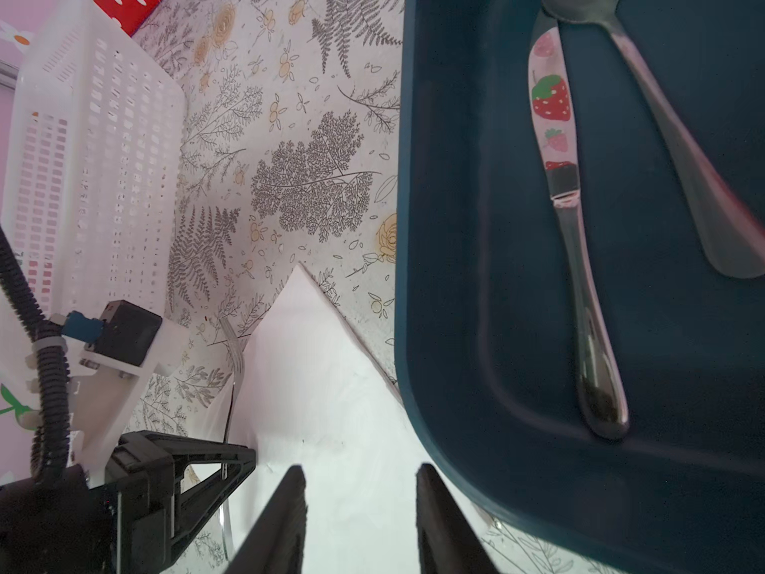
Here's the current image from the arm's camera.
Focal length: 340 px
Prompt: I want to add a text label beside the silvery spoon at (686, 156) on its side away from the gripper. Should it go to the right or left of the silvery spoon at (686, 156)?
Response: right

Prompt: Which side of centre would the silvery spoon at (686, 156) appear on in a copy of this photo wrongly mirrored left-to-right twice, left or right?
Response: right

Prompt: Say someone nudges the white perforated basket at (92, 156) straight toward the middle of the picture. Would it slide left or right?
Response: right

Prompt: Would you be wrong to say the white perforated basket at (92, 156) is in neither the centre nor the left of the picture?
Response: yes

